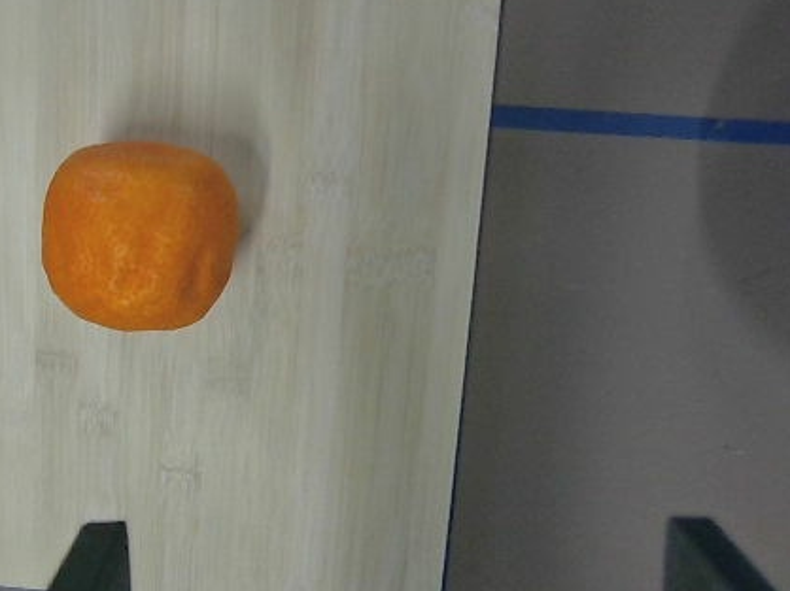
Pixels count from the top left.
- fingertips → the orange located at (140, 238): 0.18 m
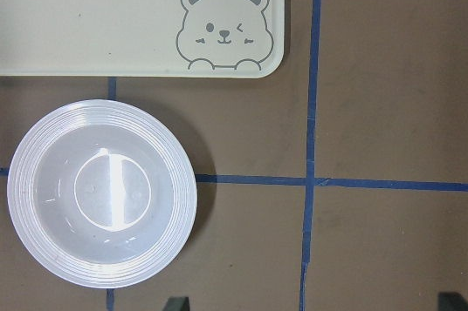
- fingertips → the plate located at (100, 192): 0.41 m
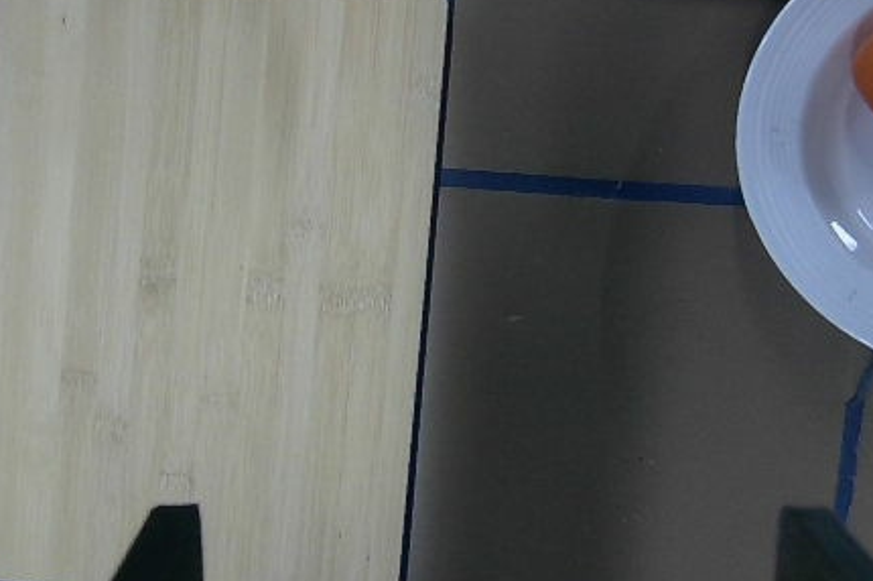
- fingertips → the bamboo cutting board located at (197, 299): 0.36 m
